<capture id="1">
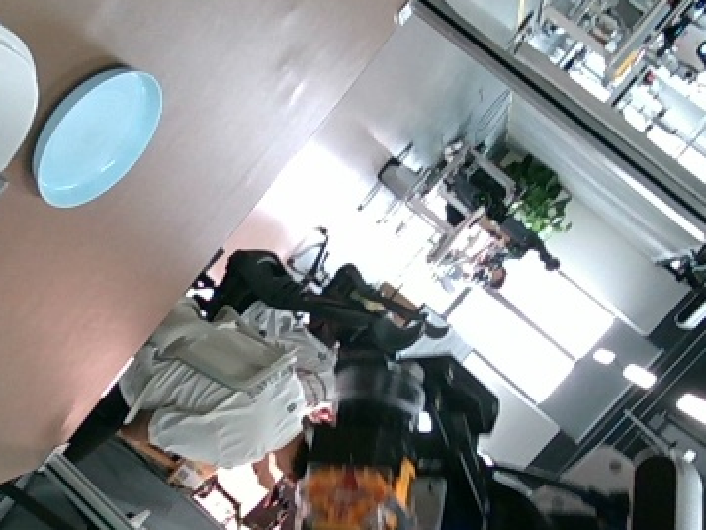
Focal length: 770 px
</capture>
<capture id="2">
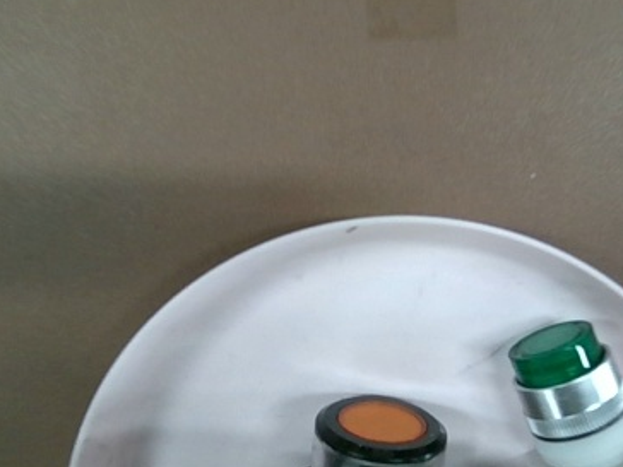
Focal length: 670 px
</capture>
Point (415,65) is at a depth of 17.7 cm.
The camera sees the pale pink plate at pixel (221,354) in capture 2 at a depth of 18.7 cm.
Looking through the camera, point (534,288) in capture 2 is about 17.3 cm away.
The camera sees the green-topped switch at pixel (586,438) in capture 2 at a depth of 15.7 cm.
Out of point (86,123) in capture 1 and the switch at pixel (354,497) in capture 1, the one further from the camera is point (86,123) in capture 1.
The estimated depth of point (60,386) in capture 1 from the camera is 134.9 cm.
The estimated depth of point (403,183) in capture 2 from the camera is 18.1 cm.
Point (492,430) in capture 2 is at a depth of 18.3 cm.
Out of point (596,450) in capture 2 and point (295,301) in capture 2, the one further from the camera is point (295,301) in capture 2.
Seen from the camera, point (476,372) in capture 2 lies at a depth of 18.1 cm.
